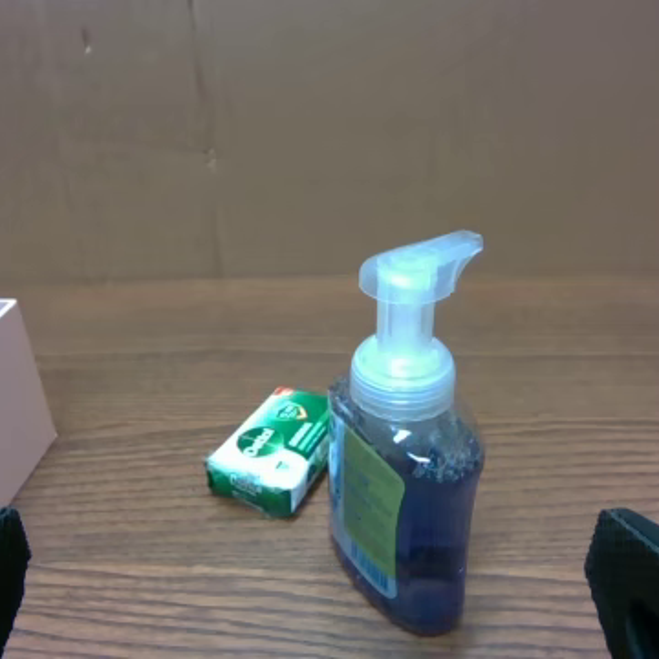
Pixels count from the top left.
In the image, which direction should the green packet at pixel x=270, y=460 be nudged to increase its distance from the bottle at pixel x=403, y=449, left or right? left
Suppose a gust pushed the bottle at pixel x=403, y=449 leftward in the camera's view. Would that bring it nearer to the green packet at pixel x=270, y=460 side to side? yes
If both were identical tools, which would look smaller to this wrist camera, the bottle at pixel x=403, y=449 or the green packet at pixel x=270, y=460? the green packet
